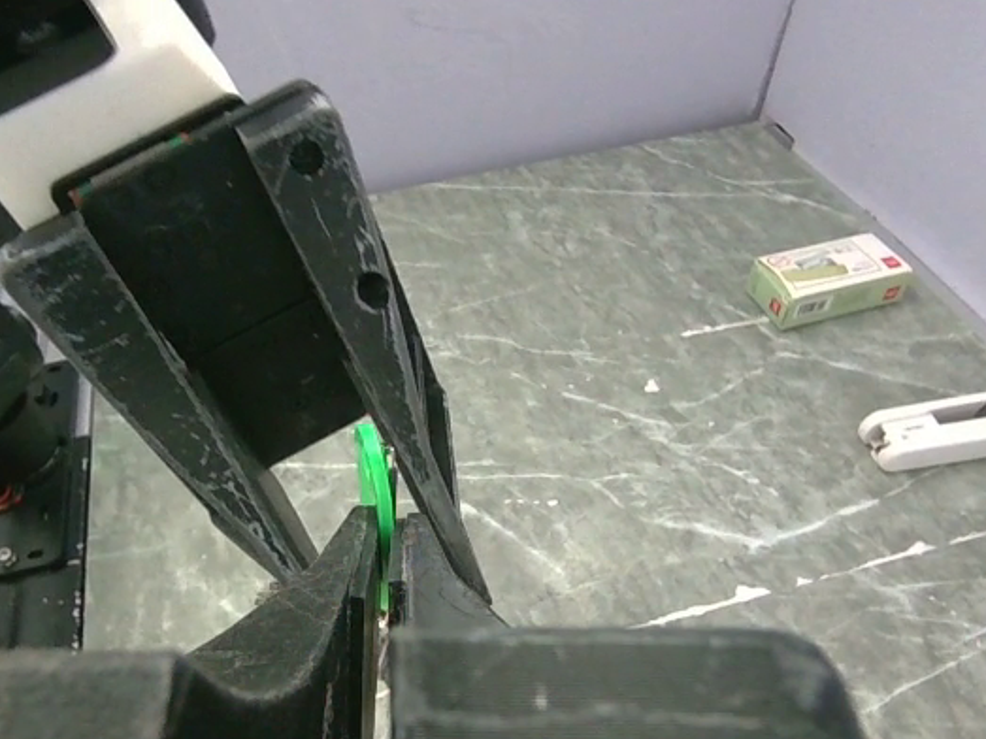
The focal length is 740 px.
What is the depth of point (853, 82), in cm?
69.4
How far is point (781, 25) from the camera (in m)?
0.76
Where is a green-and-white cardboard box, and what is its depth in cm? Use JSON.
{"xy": [832, 279], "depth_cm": 58.6}
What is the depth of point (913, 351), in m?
0.58
